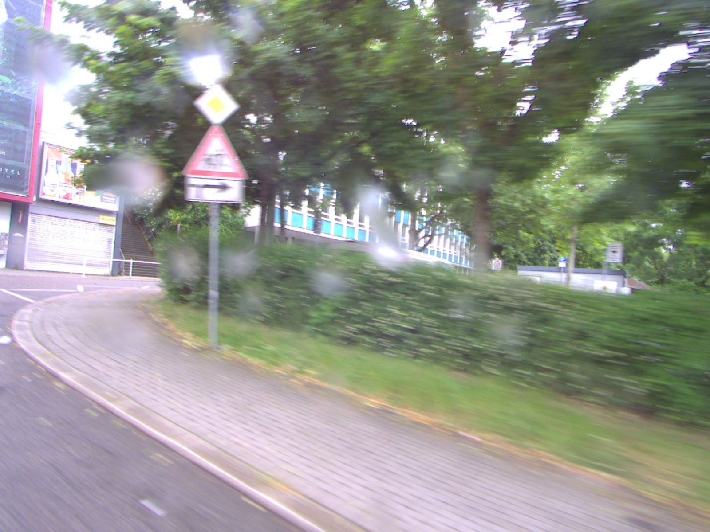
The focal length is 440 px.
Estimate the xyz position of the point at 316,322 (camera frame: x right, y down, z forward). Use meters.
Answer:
(-0.63, 0.89, 7.09)

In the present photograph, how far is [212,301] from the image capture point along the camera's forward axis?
909 centimetres

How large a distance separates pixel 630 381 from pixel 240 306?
6400 mm

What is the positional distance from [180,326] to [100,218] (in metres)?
20.3

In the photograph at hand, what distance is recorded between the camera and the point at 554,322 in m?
5.29

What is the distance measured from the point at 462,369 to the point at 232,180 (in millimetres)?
4240

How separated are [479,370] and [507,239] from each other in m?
18.8

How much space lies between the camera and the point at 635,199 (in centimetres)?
549

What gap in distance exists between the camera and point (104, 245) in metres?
24.8

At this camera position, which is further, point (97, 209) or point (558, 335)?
point (97, 209)

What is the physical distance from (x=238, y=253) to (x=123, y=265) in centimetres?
2048

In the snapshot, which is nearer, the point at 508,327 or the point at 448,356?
the point at 508,327

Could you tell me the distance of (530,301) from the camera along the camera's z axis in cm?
544

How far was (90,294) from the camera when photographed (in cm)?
1137

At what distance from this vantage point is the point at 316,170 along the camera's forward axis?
7.62m

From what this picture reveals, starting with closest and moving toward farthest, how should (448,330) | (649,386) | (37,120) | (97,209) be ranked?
(649,386), (448,330), (37,120), (97,209)

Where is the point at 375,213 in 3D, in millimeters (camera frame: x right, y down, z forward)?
(535, -1314, 11505)

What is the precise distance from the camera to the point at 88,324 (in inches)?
291

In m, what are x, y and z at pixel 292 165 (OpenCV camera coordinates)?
(-1.06, -1.63, 7.38)

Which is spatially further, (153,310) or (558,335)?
(153,310)

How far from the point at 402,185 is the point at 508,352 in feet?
18.1

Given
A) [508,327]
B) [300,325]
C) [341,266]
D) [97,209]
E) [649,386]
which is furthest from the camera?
[97,209]

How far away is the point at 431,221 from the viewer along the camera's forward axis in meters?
23.1
